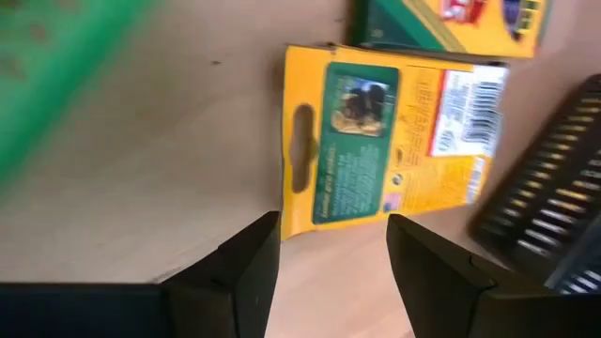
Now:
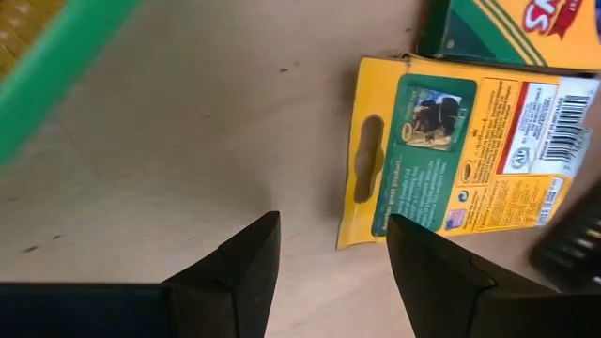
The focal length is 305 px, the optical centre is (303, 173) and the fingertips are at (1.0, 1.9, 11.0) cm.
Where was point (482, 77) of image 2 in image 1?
[404, 65]
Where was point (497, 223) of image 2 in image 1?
[429, 204]
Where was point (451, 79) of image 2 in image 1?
[375, 67]
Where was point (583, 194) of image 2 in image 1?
[509, 168]
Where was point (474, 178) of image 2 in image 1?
[406, 162]
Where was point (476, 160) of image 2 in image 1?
[406, 144]
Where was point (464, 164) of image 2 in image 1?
[395, 149]
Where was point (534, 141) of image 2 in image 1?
[457, 124]
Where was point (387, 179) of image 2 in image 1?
[322, 167]
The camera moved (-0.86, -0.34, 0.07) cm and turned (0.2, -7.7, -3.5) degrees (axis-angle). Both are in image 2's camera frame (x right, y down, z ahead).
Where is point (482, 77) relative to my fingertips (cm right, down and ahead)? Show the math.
In image 1: (404, 65)
Lens distortion: small, but the parallax is too slight for a reliable depth
Depth ≈ 11.4 cm
Right of the camera = (x - centre x) × depth / focal length = (482 - 303) × 11.4 / 305 = 6.7 cm
Down from the camera = (y - centre y) × depth / focal length = (77 - 173) × 11.4 / 305 = -3.6 cm
From the fingertips = (right, down, depth) - fingertips = (6.7, -3.6, 11.4) - (1.0, 1.9, 11.0) = (5.7, -5.5, 0.4) cm
Between the fingers? no
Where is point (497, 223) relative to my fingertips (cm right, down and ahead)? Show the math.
In image 1: (429, 204)
Lens distortion: small
With the camera's turn undone = (429, 204) rotated by (-0.2, 7.7, 3.5) degrees = (478, 217)
Shift in x = 478 - 497 = -19 px
Pixels from centre = 478 - 303 = 175 px
Depth = (focal length × move right - pixels from centre × move ahead) / shift = (305 × (-0.86) - 175 × 0.07) / (-19) = (-262.3 - 12.25) / (-19) = -274.55 / (-19) = 14.5 cm
Right of the camera = (x - centre x) × depth / focal length = (497 - 303) × 14.5 / 305 = 9.2 cm
Down from the camera = (y - centre y) × depth / focal length = (223 - 173) × 14.5 / 305 = 2.4 cm
From the fingertips = (right, down, depth) - fingertips = (9.2, 2.4, 14.5) - (1.0, 1.9, 11.0) = (8.2, 0.5, 3.5) cm
Between the fingers? no
